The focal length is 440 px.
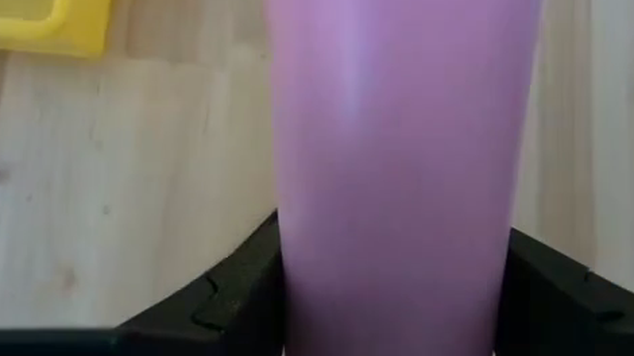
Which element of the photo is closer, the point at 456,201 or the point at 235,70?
the point at 456,201

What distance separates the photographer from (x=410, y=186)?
0.196 ft

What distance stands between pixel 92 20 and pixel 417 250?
0.473 ft

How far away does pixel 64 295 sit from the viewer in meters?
0.159

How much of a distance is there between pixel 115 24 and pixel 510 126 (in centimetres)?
15.4

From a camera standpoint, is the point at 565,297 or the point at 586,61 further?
the point at 586,61

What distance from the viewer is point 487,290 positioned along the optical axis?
7.4 cm

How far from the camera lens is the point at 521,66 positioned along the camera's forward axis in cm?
6.1

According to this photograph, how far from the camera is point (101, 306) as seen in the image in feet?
0.524

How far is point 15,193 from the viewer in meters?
0.160

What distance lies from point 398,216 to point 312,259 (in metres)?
0.016

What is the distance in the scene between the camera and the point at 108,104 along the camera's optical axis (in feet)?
0.536

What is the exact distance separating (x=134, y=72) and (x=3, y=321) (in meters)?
0.098

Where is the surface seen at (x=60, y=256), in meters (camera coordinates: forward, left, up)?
(0.160, 0.091, -0.028)

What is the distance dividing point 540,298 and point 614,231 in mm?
131

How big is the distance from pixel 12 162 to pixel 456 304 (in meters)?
0.162

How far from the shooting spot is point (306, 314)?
75mm

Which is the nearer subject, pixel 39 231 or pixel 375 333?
pixel 375 333

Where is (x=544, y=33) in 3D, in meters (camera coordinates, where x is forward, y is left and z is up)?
(0.174, -0.095, 0.060)

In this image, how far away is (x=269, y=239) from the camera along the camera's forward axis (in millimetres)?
92

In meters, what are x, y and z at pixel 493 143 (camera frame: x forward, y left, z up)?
(0.062, -0.026, 0.005)
